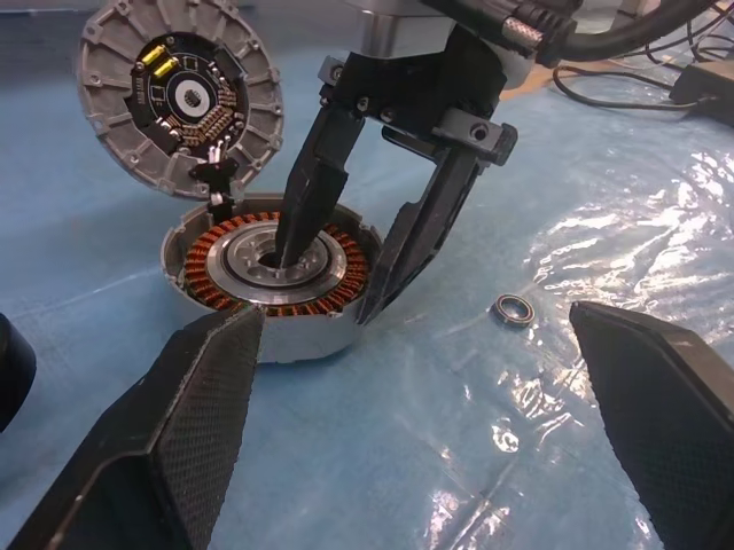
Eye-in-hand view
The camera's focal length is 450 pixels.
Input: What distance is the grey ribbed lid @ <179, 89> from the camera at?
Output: 8.0 in
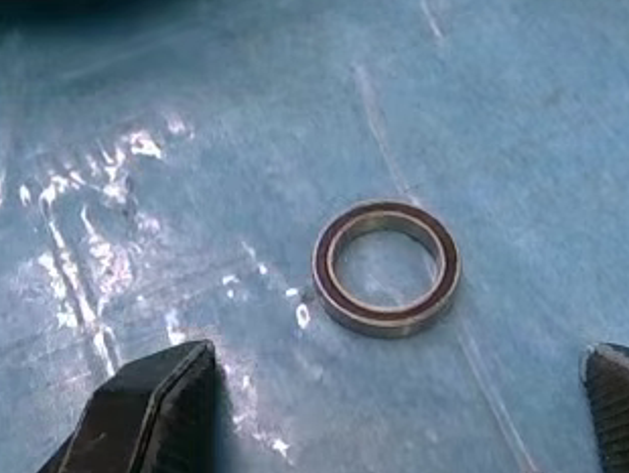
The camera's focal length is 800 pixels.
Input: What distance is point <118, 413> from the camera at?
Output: 3.2 in
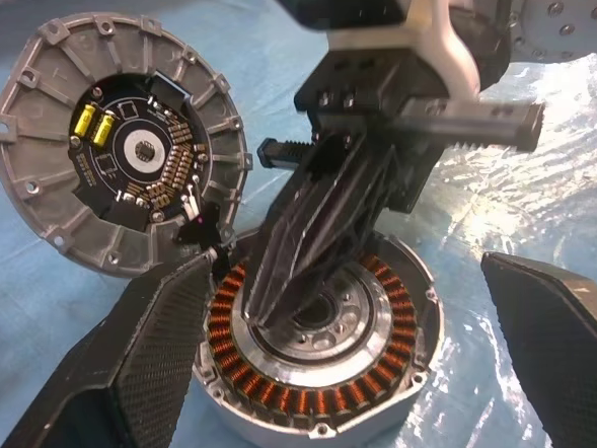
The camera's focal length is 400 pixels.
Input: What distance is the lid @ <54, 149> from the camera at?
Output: 5.1 in
